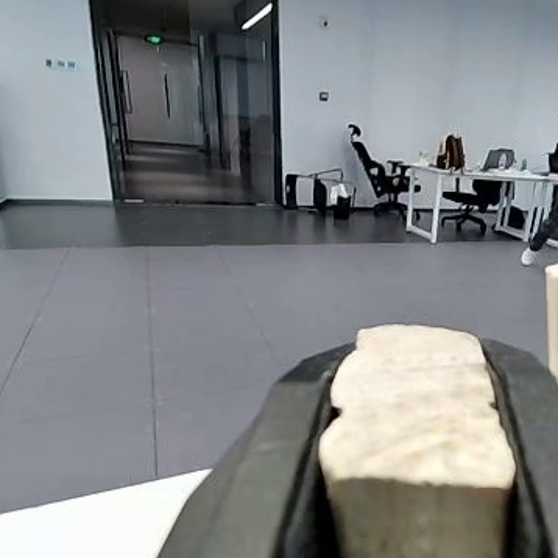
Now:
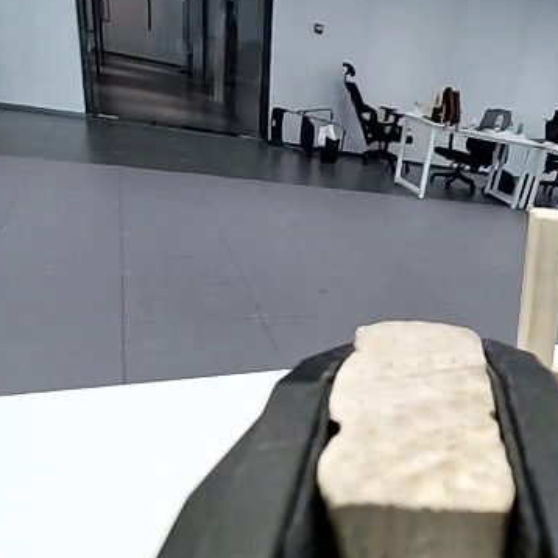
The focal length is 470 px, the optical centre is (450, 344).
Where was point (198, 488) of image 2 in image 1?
on the gripper
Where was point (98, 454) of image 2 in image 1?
out of view
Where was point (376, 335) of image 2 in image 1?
on the gripper
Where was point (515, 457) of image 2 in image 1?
on the gripper
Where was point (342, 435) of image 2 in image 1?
on the gripper
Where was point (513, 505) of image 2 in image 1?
on the gripper
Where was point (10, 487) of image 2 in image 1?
out of view
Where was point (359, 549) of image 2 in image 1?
on the gripper
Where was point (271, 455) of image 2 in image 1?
on the gripper
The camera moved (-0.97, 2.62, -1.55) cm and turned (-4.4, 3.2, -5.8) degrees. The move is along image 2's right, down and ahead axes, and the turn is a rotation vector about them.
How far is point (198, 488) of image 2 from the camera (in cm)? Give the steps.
Same point in image 1: it moves with the camera, so can't triangulate
Depth ≈ 5.8 cm
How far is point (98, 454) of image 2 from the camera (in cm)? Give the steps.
Same point in image 1: out of view, so can't triangulate
Depth ≈ 34.1 cm
